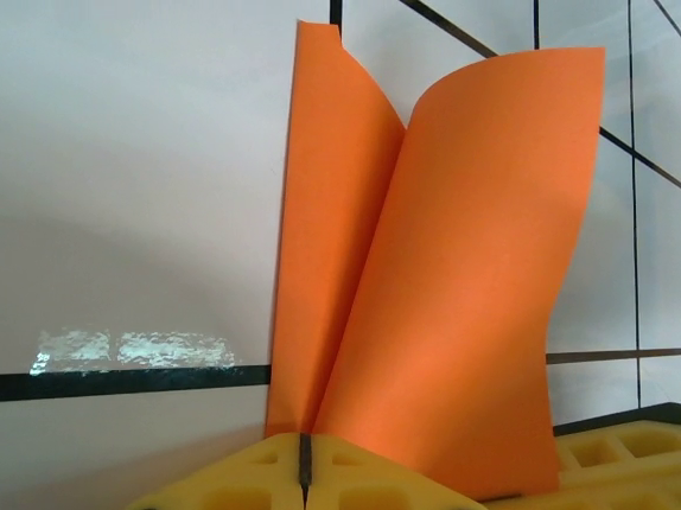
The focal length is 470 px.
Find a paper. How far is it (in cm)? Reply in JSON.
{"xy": [434, 386], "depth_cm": 9.9}
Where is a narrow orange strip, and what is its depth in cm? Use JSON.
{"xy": [347, 129], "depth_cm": 10.7}
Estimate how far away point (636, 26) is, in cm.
24.5
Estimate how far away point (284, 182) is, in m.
0.100
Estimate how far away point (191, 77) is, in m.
0.087
